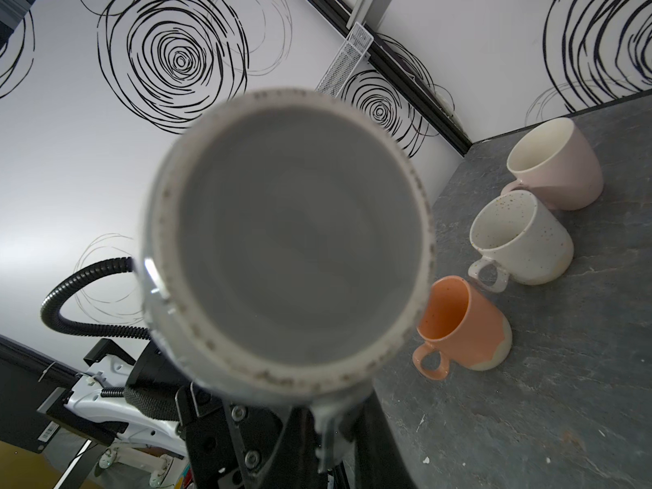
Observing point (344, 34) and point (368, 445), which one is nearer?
point (368, 445)

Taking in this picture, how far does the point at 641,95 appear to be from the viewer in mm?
398

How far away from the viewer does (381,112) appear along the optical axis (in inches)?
28.85

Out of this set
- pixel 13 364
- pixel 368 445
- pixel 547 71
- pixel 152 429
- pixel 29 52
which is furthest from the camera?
pixel 13 364

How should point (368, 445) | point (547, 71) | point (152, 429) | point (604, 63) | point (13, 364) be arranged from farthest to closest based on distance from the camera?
point (13, 364) → point (547, 71) → point (604, 63) → point (152, 429) → point (368, 445)

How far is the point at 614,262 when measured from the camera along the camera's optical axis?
298 mm

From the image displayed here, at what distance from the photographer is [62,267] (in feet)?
2.083

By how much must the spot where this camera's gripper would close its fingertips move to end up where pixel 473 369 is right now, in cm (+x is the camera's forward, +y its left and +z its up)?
(26.1, -19.3, -10.5)

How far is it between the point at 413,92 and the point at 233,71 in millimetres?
456

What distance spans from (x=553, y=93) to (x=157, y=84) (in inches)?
32.54

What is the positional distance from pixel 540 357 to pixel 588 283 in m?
0.099

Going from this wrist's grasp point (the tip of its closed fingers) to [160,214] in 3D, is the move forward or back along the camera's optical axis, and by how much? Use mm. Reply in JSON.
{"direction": "back", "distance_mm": 37}

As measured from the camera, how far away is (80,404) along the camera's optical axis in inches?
13.27

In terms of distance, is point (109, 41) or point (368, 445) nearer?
point (368, 445)

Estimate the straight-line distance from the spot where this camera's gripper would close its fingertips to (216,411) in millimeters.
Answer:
97

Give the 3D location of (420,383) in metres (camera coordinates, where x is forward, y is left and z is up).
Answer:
(0.434, -0.152, -0.208)

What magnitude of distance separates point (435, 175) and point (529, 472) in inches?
25.93

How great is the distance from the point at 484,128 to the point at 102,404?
35.21 inches

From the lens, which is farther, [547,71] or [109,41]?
[109,41]

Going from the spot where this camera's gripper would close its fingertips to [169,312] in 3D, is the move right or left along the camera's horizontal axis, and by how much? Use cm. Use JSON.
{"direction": "left", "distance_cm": 3.2}

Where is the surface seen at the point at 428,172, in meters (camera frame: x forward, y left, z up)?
(0.773, -0.293, 0.193)

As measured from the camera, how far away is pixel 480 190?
0.578 m

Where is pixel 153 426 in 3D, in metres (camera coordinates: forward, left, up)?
(0.369, 0.227, -0.225)

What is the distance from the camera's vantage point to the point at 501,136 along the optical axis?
65.7 cm

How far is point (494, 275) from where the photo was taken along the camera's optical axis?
422 mm

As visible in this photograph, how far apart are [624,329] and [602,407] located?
0.249 ft

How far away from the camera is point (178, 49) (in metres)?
0.627
